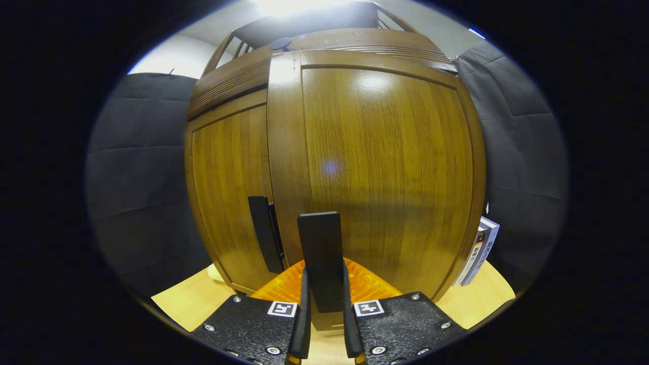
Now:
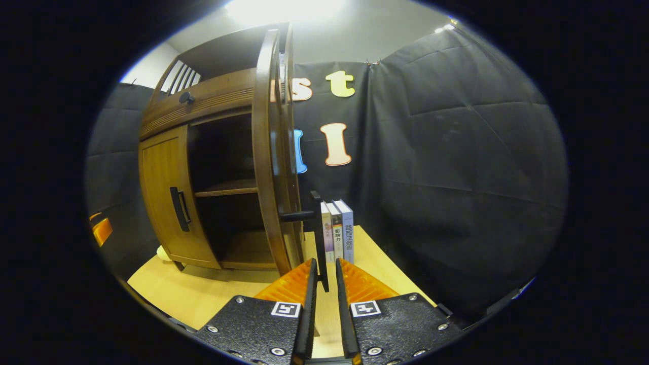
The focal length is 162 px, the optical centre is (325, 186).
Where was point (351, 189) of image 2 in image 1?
hidden
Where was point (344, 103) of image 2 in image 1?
hidden
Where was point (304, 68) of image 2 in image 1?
hidden
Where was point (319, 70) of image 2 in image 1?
hidden
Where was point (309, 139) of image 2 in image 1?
hidden
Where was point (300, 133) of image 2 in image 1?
hidden
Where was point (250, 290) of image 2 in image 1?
hidden
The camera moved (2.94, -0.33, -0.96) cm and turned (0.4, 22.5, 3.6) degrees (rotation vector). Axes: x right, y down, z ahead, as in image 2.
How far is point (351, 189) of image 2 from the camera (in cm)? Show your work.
In image 1: hidden, so can't triangulate
Depth by eye ≈ 108.4 cm
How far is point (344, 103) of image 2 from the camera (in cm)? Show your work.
In image 1: hidden, so can't triangulate
Depth by eye ≈ 106.6 cm
